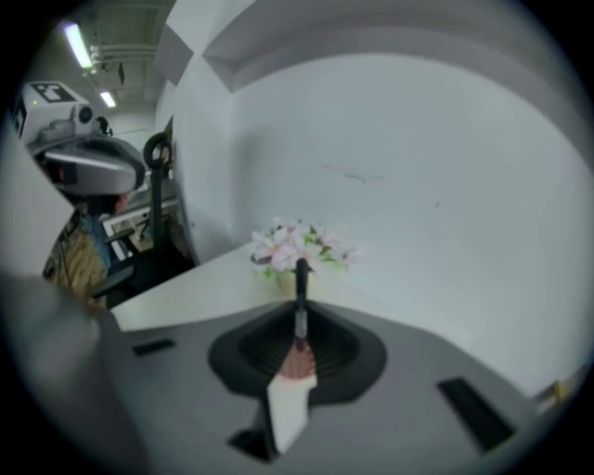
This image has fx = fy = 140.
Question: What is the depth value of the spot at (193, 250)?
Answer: 65.1 centimetres

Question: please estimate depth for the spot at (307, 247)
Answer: 24.2 centimetres

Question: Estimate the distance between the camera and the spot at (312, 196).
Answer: 36.0 centimetres

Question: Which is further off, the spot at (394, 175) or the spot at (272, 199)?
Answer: The spot at (272, 199)

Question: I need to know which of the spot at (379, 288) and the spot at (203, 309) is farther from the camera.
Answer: The spot at (379, 288)

